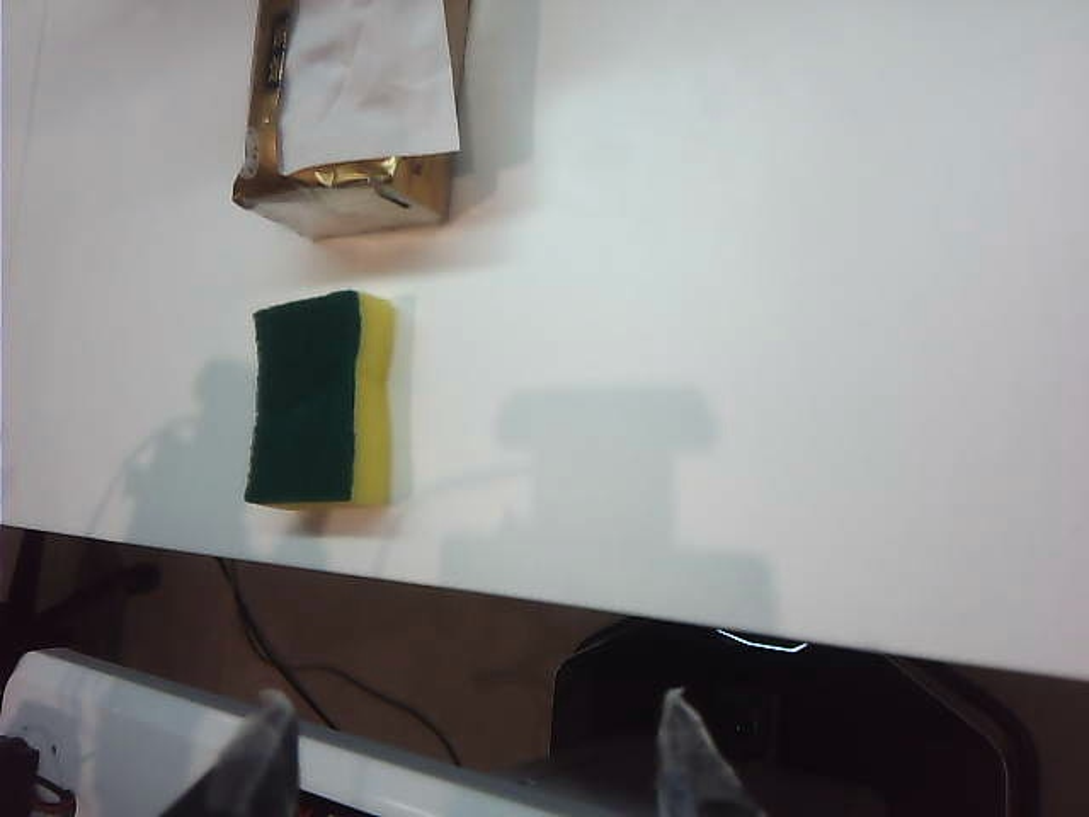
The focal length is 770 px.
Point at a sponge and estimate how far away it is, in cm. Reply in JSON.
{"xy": [324, 402], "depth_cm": 37.1}
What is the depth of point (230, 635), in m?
1.636
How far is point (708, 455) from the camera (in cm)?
29.8
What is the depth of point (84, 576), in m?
2.007
